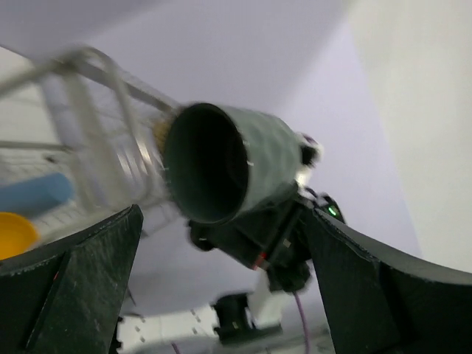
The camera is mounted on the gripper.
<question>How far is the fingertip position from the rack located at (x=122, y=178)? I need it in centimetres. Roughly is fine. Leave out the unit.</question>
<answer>26</answer>
